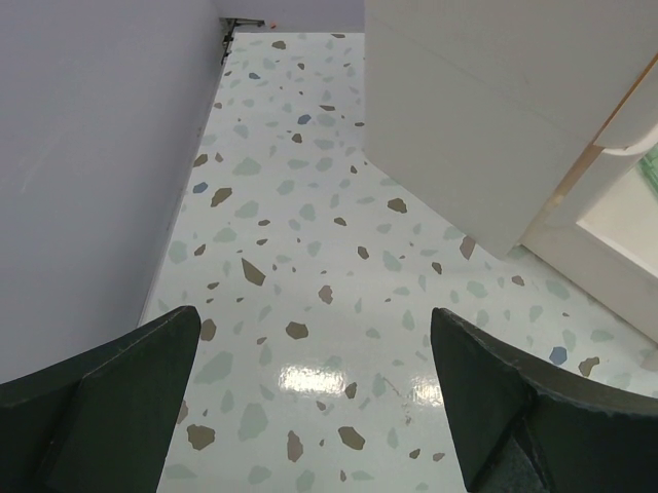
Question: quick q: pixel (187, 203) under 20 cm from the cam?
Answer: no

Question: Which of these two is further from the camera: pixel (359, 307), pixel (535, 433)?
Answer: pixel (359, 307)

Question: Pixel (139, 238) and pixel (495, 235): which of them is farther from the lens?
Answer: pixel (139, 238)

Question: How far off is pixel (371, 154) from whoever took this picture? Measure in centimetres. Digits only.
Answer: 39.0

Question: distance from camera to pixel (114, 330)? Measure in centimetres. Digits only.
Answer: 36.4

